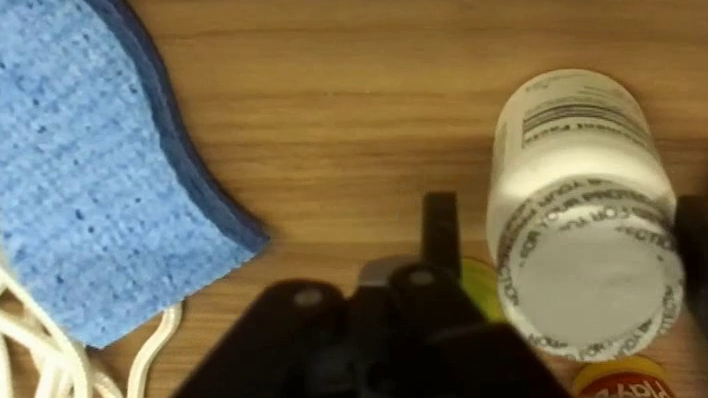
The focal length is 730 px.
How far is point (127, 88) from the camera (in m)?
0.21
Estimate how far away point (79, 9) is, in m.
0.21
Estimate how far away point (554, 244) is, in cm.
15.1
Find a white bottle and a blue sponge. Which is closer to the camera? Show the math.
White bottle: at (580, 211), depth ≈ 15.0 cm
Blue sponge: at (29, 79), depth ≈ 21.2 cm
Compare the depths: 15.0 < 21.2
Closer to the camera: white bottle
